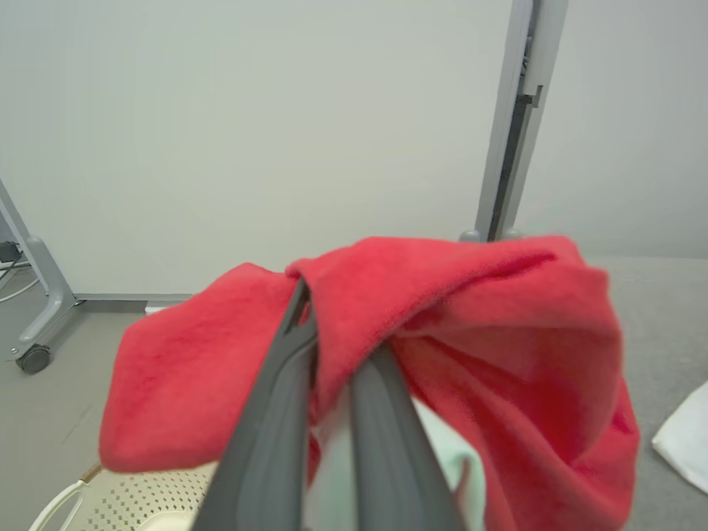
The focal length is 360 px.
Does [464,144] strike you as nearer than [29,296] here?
Yes

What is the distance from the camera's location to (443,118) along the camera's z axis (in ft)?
1.970

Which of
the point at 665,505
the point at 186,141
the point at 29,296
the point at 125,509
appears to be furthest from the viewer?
the point at 29,296

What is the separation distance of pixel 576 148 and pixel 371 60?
377 mm

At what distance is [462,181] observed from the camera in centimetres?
66.2

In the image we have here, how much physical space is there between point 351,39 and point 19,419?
92.1 cm

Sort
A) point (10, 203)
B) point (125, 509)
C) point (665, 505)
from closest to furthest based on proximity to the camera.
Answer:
point (665, 505) → point (125, 509) → point (10, 203)

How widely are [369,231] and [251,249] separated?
0.826 ft

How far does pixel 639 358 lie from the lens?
30.0cm

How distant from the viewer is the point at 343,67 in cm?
55.8

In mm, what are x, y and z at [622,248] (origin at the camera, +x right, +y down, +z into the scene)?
(534, -33, 731)

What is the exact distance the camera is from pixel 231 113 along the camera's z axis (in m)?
0.598

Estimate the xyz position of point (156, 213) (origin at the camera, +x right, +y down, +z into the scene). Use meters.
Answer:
(-0.404, -0.107, 0.710)

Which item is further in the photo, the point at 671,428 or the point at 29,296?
the point at 29,296

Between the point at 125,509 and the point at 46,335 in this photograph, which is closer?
the point at 125,509

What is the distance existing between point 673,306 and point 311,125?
0.537 metres

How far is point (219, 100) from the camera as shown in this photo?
0.587 meters

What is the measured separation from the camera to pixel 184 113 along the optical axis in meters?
0.599

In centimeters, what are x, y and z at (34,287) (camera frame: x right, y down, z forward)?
(-95.0, 6.5, 99.3)

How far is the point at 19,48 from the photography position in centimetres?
53.8

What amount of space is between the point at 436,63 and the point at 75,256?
847mm

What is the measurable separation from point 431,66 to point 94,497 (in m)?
0.758

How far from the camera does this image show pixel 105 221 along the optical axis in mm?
723
